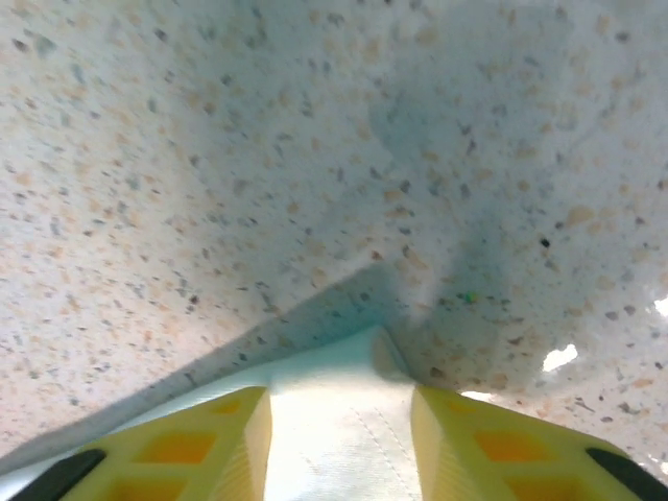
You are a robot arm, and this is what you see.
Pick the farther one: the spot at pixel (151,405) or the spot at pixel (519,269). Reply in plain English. The spot at pixel (151,405) is the farther one.
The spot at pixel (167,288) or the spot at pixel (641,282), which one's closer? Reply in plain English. The spot at pixel (641,282) is closer to the camera.
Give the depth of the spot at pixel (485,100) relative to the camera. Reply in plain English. Depth: 7 cm.
